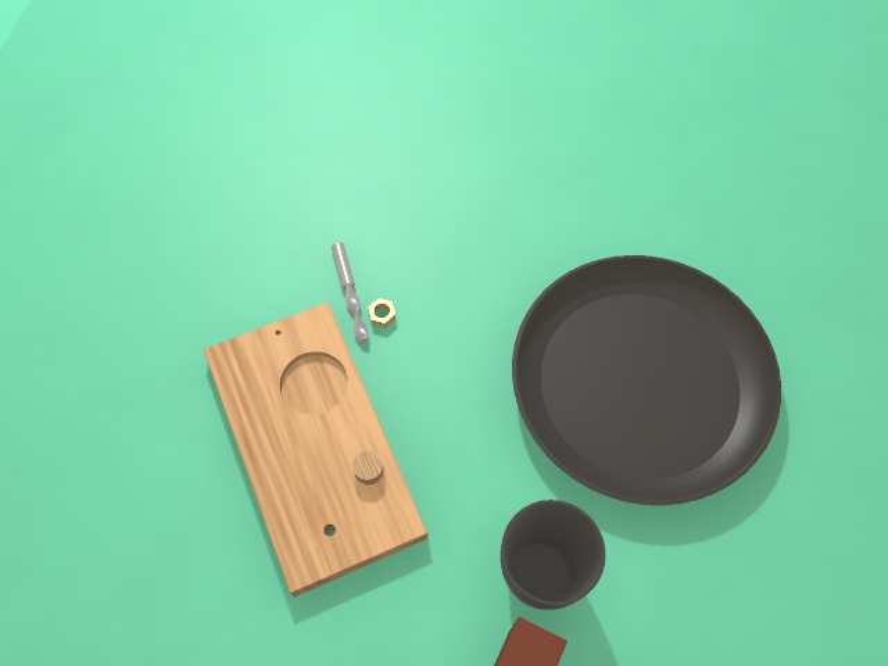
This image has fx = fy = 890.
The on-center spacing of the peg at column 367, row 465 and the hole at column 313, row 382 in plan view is 8.0 cm.
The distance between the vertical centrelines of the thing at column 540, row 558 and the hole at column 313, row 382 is 21.2 cm.
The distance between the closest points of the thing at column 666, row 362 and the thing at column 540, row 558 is 3.8 cm.
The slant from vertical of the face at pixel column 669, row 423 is 90°.
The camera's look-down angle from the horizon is 65°.
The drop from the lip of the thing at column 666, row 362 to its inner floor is 2.1 cm.
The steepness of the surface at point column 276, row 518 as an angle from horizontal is 0°.
